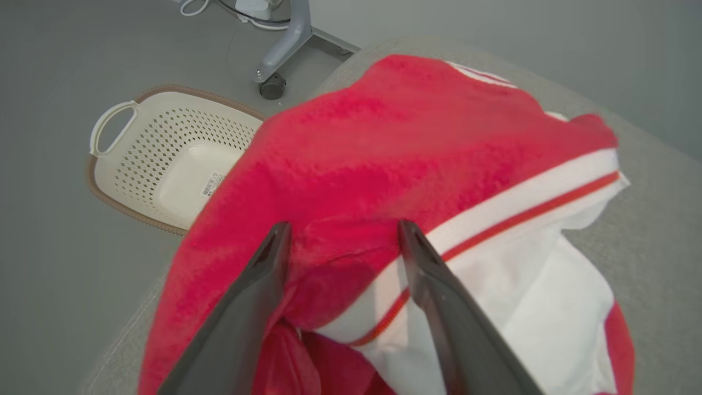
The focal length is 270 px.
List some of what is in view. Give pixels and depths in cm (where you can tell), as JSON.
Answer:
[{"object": "cream perforated plastic basket", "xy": [153, 147]}, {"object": "grey castor leg", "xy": [286, 43], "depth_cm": 64.1}, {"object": "smooth grey floor", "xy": [50, 263]}]

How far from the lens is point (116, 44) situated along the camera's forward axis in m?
0.77

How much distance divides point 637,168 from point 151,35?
3.712 ft

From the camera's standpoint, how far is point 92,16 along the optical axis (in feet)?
2.64

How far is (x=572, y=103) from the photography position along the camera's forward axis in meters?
0.23

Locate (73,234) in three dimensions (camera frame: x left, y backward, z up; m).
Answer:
(0.565, -0.520, -0.049)

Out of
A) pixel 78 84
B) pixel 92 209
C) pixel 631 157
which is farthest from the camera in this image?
pixel 78 84

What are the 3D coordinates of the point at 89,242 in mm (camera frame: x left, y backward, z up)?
(527, -518, -65)

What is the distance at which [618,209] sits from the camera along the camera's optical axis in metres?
0.18

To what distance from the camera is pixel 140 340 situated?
153 mm

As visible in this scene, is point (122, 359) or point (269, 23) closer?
point (122, 359)

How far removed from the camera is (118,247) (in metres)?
0.52

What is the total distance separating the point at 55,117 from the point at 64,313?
0.53 meters

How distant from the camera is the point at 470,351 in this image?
6.0 cm

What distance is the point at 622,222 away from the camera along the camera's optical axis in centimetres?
18.0

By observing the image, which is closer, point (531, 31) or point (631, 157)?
point (631, 157)

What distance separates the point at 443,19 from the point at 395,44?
285 mm

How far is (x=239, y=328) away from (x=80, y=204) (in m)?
0.73
